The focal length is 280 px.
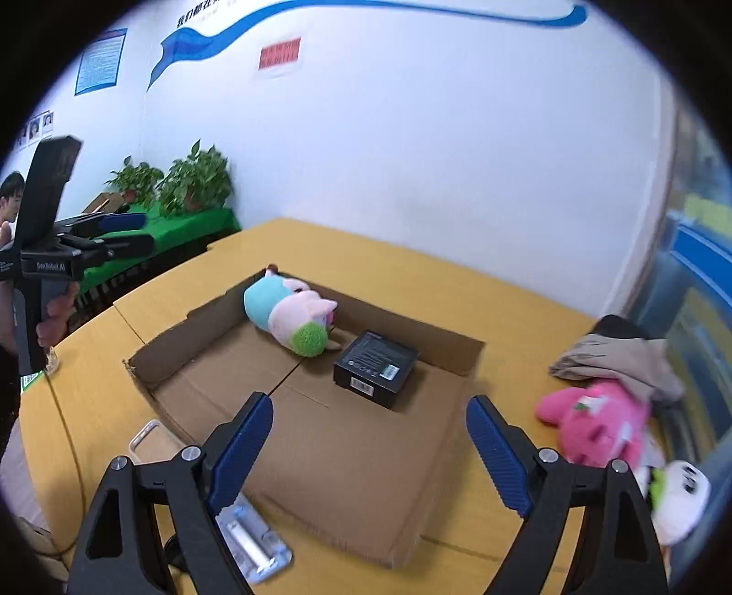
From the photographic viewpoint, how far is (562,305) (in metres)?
0.77

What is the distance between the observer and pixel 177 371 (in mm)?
389

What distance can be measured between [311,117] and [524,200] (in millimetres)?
788

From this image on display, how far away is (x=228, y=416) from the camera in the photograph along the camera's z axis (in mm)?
361

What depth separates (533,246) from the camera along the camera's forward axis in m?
0.74

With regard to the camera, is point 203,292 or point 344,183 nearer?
point 203,292

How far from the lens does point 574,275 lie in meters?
0.70

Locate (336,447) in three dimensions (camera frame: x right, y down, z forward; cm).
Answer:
(-4.3, 17.7, 35.1)

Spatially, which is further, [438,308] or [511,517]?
[438,308]

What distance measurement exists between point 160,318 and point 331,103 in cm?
86.9

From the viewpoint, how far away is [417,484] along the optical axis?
31.7 centimetres

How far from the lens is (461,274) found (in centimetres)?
85.2

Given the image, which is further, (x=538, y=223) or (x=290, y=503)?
(x=538, y=223)

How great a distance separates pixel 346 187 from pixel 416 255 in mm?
349

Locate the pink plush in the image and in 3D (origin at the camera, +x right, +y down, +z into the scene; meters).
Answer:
(599, 423), at (0.335, 0.154, 0.281)

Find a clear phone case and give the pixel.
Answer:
[146, 441]

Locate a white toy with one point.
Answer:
(681, 496)

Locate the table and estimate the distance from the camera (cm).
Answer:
[411,274], 80.2 cm

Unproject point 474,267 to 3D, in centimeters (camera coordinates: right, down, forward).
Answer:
(34.9, -16.2, 86.7)

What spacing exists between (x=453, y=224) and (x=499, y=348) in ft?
1.46

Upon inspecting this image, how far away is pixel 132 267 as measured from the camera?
868 mm

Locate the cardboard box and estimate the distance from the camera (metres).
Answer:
[315, 462], 0.330 metres

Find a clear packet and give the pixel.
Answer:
(251,540)
